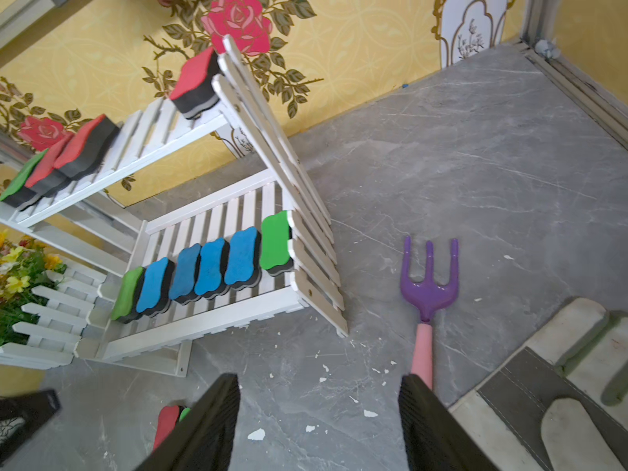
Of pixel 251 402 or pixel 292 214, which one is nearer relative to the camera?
pixel 292 214

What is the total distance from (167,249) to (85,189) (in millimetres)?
142

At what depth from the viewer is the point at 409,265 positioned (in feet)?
1.255

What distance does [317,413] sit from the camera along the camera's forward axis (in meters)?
0.329

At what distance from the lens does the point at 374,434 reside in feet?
0.979

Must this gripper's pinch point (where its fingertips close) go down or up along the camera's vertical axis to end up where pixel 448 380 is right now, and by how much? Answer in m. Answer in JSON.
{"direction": "down", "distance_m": 0.102}

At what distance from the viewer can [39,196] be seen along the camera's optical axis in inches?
11.29

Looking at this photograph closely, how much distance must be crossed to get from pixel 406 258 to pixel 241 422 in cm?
31.2

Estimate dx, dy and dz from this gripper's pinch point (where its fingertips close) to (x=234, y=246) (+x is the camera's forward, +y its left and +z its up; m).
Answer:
(0.221, 0.094, 0.039)

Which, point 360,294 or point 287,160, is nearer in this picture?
point 287,160

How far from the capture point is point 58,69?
0.558 m

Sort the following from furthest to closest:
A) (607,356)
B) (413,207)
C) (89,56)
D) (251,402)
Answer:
(89,56) > (413,207) > (251,402) > (607,356)

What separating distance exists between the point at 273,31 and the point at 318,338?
55.5cm

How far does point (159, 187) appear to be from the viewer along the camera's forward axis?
81.9cm

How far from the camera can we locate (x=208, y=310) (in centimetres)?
29.7

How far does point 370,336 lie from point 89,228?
0.414m

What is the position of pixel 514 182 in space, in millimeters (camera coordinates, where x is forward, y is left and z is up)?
(388, -294, 72)

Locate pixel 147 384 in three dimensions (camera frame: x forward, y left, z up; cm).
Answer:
(44.7, 28.2, -23.7)

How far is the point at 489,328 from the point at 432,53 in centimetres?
55.8

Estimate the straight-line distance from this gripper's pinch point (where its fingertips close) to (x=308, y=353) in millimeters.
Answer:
296

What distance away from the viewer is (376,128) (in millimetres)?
561

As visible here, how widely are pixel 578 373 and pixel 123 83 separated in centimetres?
88.0

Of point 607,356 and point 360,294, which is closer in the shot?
point 607,356

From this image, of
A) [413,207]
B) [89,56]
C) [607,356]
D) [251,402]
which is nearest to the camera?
[607,356]

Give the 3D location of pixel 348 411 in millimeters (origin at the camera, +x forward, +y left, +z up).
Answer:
(319, -42, -199)

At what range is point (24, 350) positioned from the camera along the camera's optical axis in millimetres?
509

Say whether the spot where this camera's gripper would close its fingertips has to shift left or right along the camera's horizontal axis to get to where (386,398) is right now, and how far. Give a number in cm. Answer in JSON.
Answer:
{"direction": "right", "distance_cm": 8.5}
